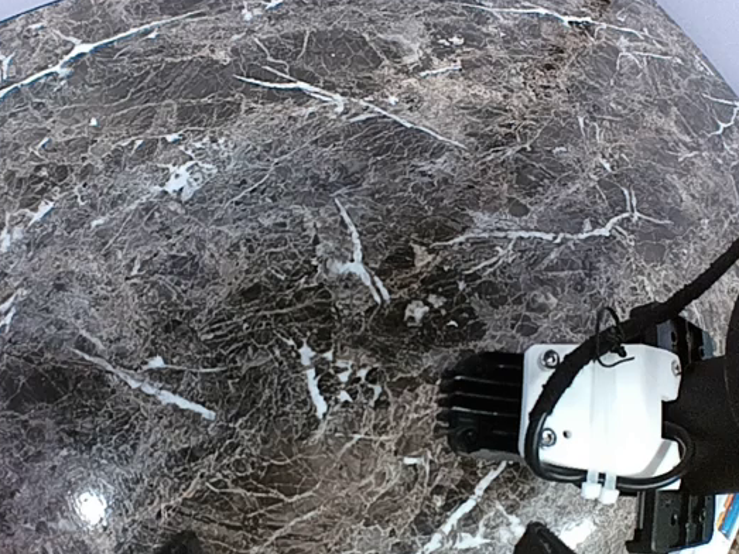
Say the depth of point (221, 339). 243 mm.
How far from the camera would you say point (17, 180) is? 250 mm.
How far is point (294, 92) from me, looking through this camera? 320 mm.
Is it point (427, 266) or point (678, 279) that's farther from the camera? Point (678, 279).
